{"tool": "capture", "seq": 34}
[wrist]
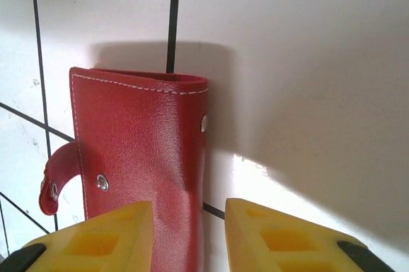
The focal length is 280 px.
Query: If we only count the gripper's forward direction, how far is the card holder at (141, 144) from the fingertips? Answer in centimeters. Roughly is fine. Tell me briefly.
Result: 3 centimetres ahead.
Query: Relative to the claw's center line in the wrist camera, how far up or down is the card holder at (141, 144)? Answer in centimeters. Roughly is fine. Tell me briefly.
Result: Target offset 1 centimetre up.
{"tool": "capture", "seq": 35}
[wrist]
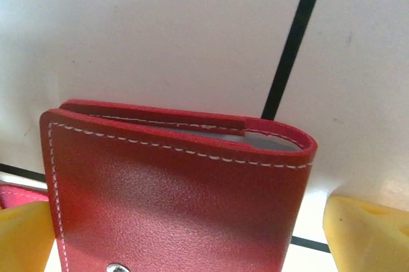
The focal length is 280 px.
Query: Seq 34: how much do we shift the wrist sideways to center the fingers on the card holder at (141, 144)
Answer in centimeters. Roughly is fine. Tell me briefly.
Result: Looks like 2 centimetres to the left.
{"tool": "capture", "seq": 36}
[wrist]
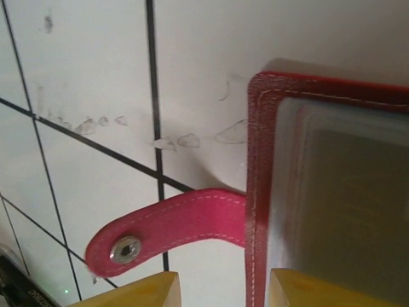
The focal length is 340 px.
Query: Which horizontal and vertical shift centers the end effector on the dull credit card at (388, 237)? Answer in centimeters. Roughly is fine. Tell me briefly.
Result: Move 4 centimetres to the right and 2 centimetres up.
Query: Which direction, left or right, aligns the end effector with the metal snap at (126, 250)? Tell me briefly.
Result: Left, I think.
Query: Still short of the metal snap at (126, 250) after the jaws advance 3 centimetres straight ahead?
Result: no
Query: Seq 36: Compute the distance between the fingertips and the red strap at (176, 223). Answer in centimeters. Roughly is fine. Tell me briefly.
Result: 3 centimetres from the fingertips.
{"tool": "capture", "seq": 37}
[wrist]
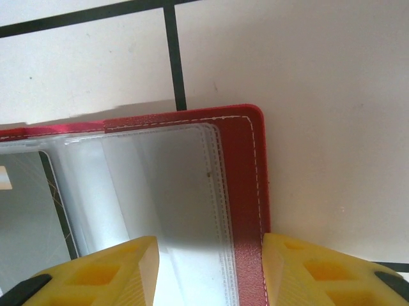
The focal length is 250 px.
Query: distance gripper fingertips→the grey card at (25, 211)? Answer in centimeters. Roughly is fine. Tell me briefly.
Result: Something like 9 centimetres.
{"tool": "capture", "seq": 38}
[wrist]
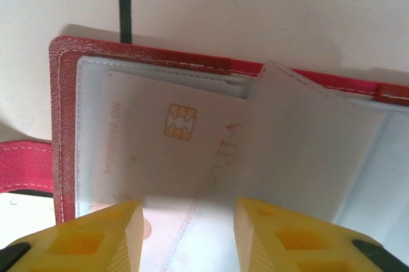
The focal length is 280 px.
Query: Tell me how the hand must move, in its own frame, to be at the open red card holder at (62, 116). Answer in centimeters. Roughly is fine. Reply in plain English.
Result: 4 centimetres to the left, 3 centimetres up and 2 centimetres forward, gripper frame.
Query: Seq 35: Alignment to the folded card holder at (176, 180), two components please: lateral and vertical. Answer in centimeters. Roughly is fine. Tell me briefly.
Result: Jog 0 centimetres to the left and 2 centimetres up.
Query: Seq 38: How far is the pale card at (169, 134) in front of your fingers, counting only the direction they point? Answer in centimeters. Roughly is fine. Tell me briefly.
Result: Close to 1 centimetre.
